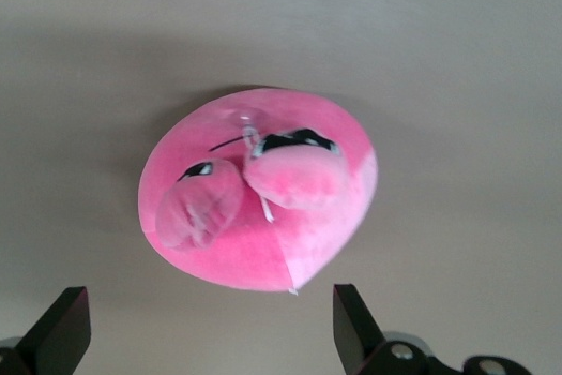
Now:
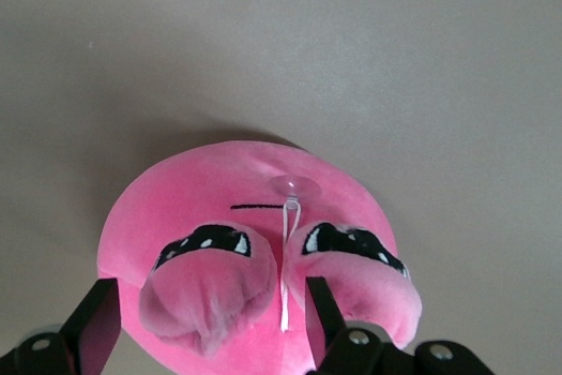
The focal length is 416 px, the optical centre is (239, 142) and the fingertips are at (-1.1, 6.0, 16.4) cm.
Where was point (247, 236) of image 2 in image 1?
[211, 163]
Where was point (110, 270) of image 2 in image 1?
[149, 229]
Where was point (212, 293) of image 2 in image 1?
[188, 204]
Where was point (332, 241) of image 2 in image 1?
[270, 144]
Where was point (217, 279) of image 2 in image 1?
[189, 194]
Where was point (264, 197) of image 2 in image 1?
[232, 134]
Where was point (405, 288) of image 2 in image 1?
[326, 157]
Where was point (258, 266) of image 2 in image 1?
[217, 178]
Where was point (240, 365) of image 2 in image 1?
[254, 258]
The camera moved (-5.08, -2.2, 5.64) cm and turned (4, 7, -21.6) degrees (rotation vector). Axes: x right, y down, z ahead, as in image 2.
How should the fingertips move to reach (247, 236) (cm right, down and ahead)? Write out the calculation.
Match in image 1: (211, 163)
Lens distortion: small
Corrected for the turn = (211, 163) rotated by (-4, -7, 21.6) degrees = (149, 171)
Shift in x = 149 - 247 = -98 px
Pixels from centre = 149 - 239 = -90 px
Depth = (focal length * move right - pixels from centre * move ahead) / shift = (416 * (-5.08) - (-90) * 5.64) / (-98) = (-2113.28 - (-507.6)) / (-98) = -1605.68 / (-98) = 16.4 cm
Right of the camera = (x - centre x) * depth / focal length = (247 - 239) * 16.4 / 416 = 0.3 cm
Down from the camera = (y - centre y) * depth / focal length = (236 - 142) * 16.4 / 416 = 3.7 cm
From the fingertips = (right, down, depth) - fingertips = (0.3, 3.7, 16.4) - (-1.1, 6.0, 16.4) = (1.4, -2.3, 0.0) cm
Between the fingers? no
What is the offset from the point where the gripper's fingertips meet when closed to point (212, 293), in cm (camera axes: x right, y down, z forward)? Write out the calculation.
Match in image 1: (188, 204)
Lens distortion: small
Corrected for the turn = (188, 204) rotated by (-4, -7, 21.6) degrees = (110, 202)
Shift in x = 110 - 212 = -102 px
Pixels from centre = 110 - 239 = -129 px
Depth = (focal length * move right - pixels from centre * move ahead) / shift = (416 * (-5.08) - (-129) * 5.64) / (-102) = (-2113.28 - (-727.56)) / (-102) = -1385.72 / (-102) = 13.6 cm
Right of the camera = (x - centre x) * depth / focal length = (212 - 239) * 13.6 / 416 = -0.9 cm
Down from the camera = (y - centre y) * depth / focal length = (293 - 142) * 13.6 / 416 = 4.9 cm
From the fingertips = (right, down, depth) - fingertips = (-0.9, 4.9, 13.6) - (-1.1, 6.0, 16.4) = (0.2, -1.1, -2.8) cm
Between the fingers? maybe
